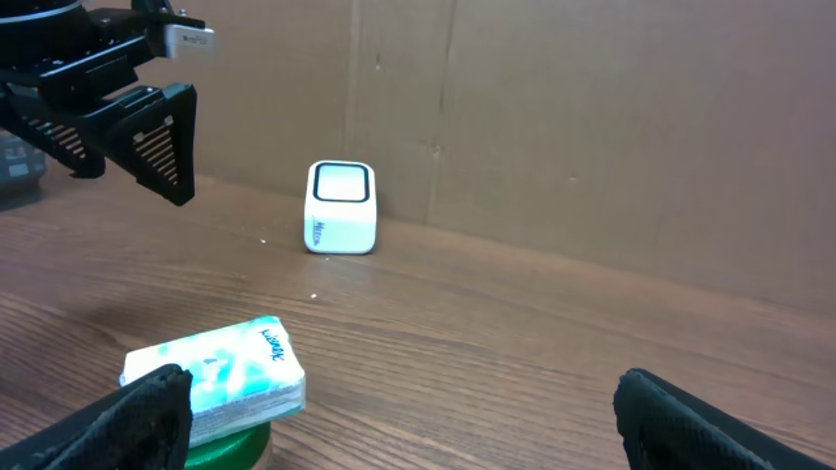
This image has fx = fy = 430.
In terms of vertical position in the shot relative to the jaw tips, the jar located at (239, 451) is further down.
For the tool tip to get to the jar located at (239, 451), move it 0.078 meters to the left, 0.096 meters down and 0.058 meters forward.
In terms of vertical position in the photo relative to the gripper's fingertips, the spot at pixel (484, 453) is further down.
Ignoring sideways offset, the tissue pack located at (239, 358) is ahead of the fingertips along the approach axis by 0.090 meters.
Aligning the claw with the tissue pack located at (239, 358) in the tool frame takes 0.086 meters to the left and 0.070 meters down.
